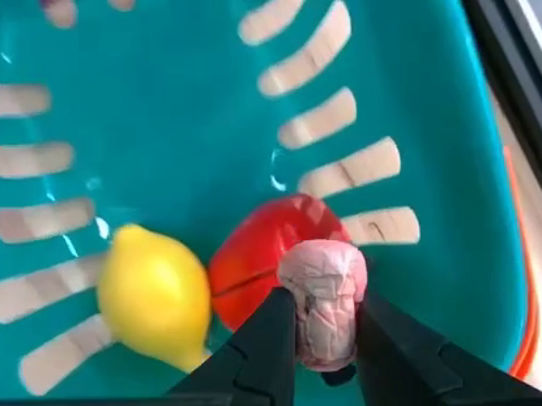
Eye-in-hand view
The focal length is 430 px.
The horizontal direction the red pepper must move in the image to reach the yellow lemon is left.
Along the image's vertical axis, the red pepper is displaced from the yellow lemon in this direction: up.
